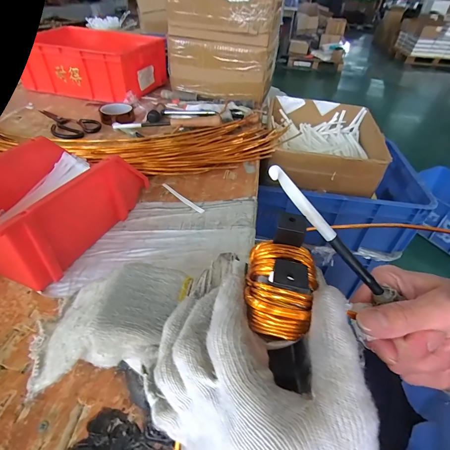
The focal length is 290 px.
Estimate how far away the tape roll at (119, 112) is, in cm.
79.8
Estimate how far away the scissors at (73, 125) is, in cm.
78.1
